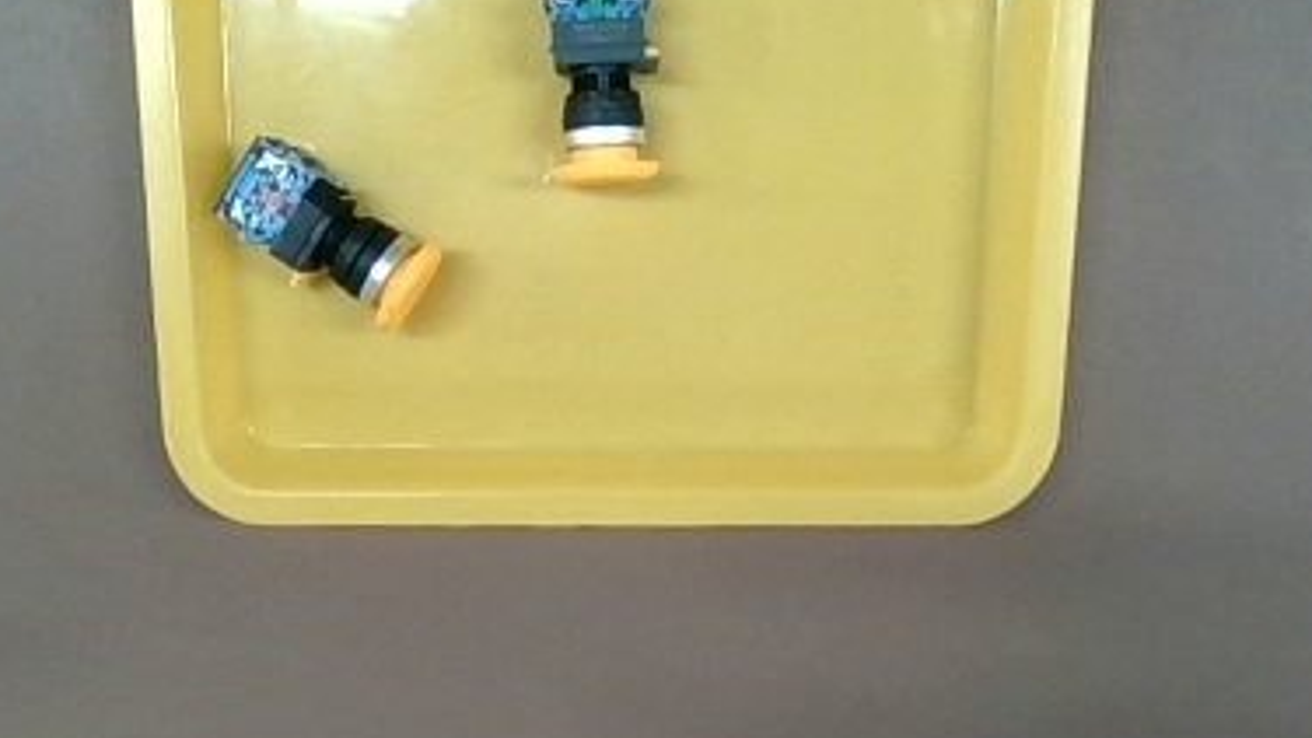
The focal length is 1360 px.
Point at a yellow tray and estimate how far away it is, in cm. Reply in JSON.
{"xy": [809, 327], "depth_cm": 52.0}
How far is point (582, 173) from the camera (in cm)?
48.1
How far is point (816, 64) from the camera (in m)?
0.498
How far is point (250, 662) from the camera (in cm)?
55.3
